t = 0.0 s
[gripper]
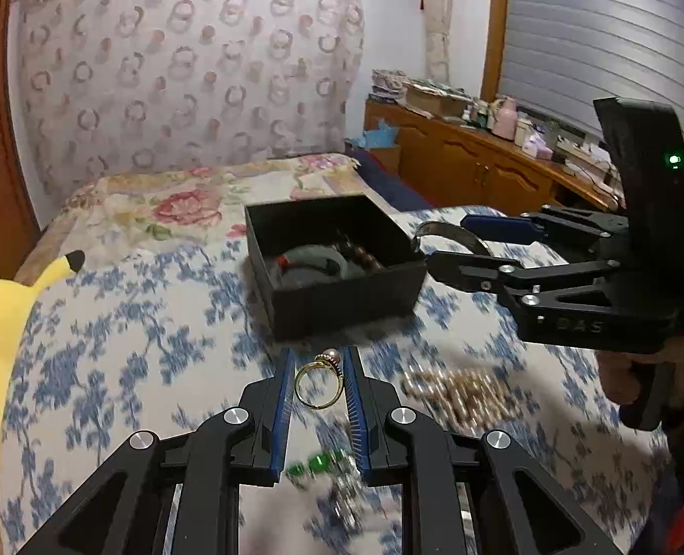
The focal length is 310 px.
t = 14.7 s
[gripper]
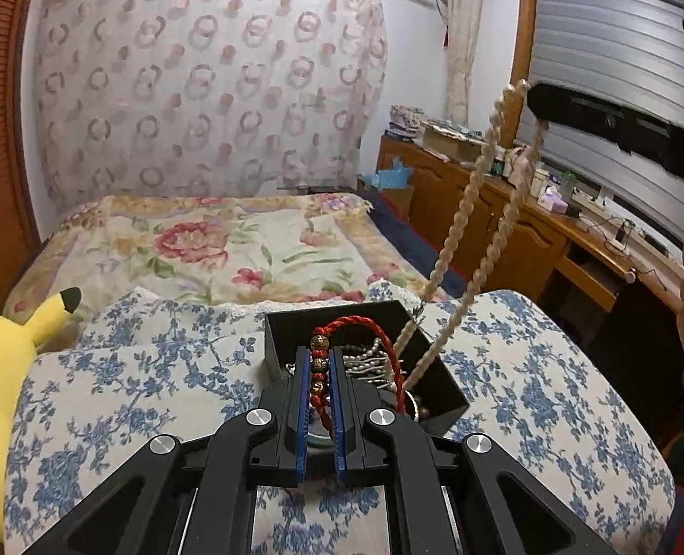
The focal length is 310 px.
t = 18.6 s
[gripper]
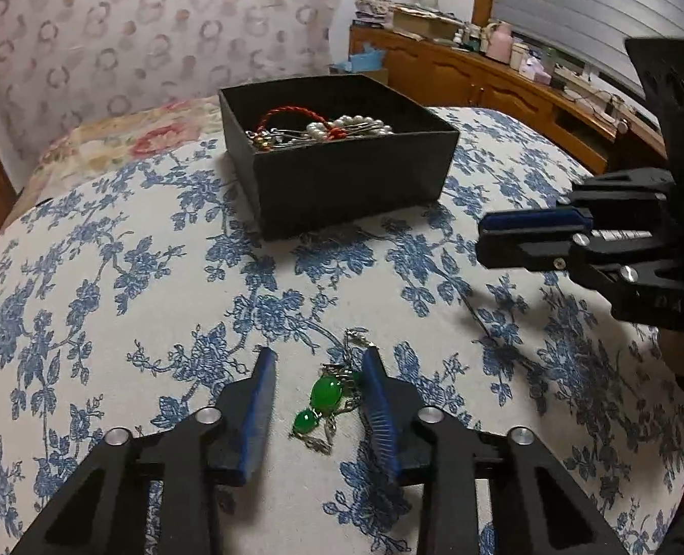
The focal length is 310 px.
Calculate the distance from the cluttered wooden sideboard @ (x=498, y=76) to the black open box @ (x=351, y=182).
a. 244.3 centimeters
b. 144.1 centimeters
b
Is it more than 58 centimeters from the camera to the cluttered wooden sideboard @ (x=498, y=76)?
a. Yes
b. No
a
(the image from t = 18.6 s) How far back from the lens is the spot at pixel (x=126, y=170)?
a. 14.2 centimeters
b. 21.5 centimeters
b
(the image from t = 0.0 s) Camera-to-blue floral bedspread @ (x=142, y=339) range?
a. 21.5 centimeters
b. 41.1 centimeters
a
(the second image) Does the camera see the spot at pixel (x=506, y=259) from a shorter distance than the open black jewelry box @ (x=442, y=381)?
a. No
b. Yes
a
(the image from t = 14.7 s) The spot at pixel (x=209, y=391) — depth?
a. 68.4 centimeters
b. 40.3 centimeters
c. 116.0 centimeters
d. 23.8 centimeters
d
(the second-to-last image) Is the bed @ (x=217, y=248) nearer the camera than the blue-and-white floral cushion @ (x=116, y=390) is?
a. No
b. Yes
a
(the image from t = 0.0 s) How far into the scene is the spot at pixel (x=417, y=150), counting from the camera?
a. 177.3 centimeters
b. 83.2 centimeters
a
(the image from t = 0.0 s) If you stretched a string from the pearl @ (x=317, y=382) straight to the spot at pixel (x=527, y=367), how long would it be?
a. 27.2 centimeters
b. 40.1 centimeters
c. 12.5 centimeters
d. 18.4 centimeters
d
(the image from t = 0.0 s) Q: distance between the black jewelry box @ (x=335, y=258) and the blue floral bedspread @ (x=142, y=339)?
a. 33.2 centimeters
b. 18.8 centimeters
b
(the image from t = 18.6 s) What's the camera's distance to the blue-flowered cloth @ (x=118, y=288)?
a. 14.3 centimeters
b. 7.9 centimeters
a
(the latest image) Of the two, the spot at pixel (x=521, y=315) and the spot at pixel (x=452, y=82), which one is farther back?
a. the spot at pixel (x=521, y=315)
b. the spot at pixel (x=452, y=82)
b
